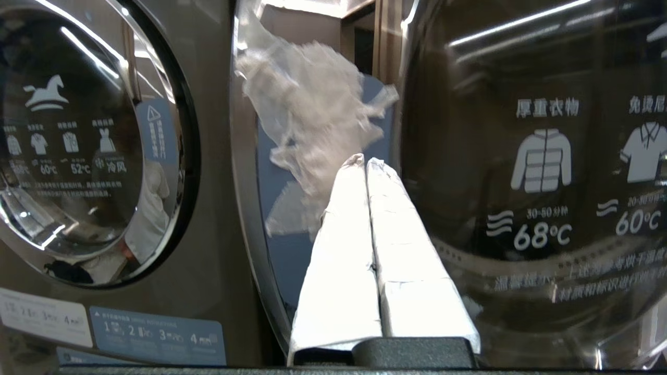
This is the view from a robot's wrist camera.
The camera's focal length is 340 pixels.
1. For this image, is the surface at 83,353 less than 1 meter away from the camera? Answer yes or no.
Yes
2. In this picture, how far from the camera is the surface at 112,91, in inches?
22.4 inches or so.
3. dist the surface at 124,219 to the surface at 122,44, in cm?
About 30.9 centimeters, straight-line.
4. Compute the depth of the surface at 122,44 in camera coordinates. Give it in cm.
That's 54.3 centimeters.
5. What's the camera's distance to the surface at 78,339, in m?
I'd estimate 0.715 meters.
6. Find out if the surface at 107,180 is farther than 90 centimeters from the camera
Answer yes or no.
No
